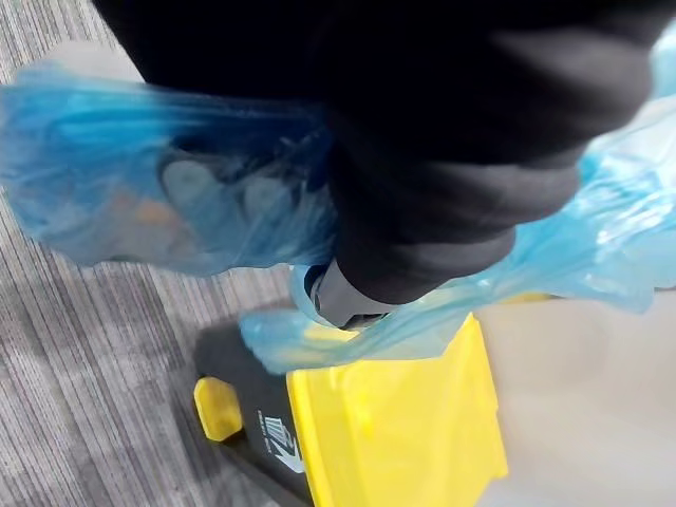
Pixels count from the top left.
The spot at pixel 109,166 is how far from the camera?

Around 9.9 cm

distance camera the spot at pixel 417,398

Around 36.0 cm

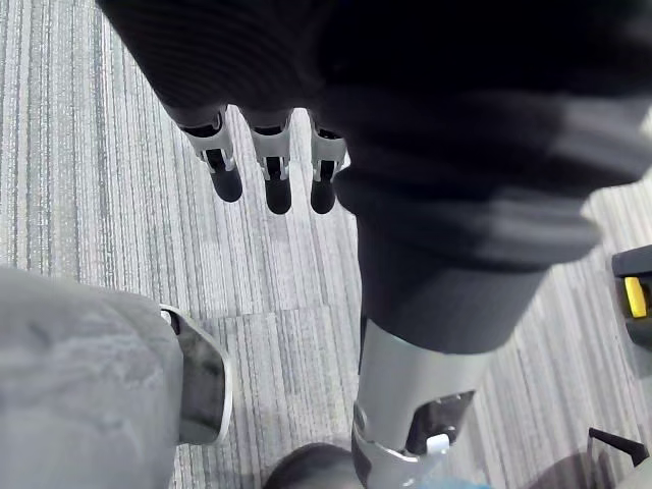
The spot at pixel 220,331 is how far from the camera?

Around 47.0 cm

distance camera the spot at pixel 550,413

Around 74.0 cm

